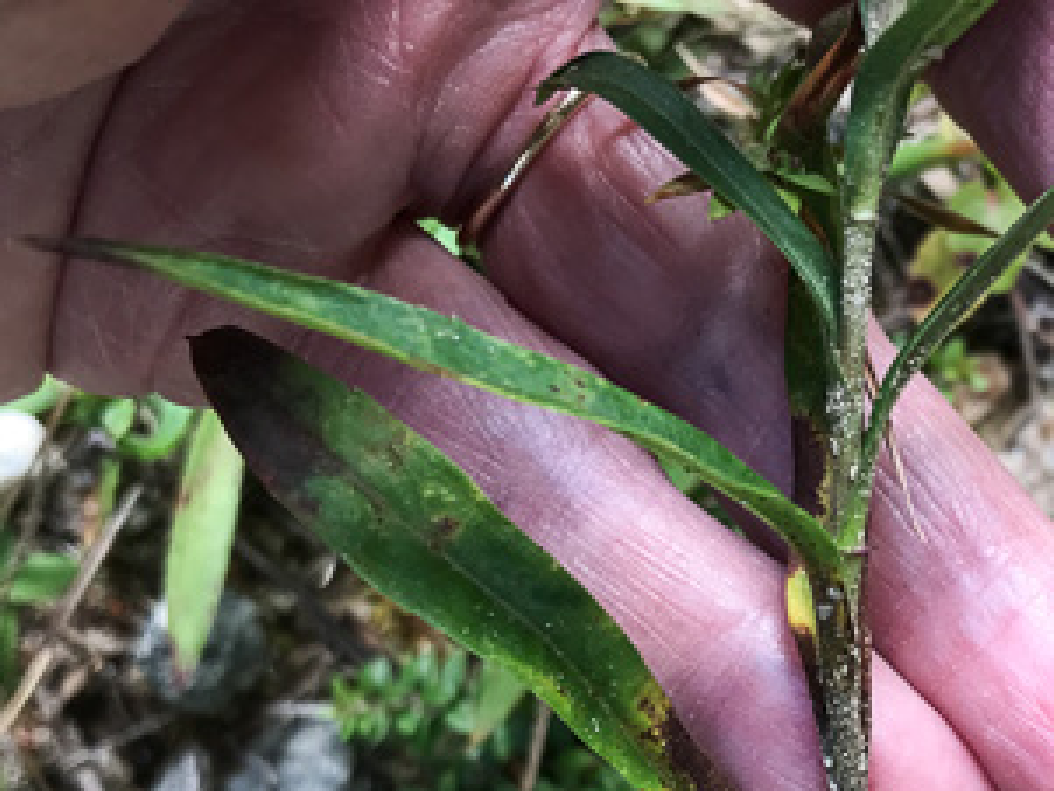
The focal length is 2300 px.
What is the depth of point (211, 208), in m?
0.26
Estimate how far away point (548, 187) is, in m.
0.26
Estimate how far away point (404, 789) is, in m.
0.31
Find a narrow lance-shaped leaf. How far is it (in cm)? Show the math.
Position in the image: (470, 365)
Endpoints: (36, 246), (835, 547)
Apparent span = sqrt((835 - 36)**2 + (547 - 246)**2) = 854 px
Actual span ~ 7.3 cm
Distance = focal length * actual span / apparent span = 2300 * 7.3 / 854 = 19.7 cm
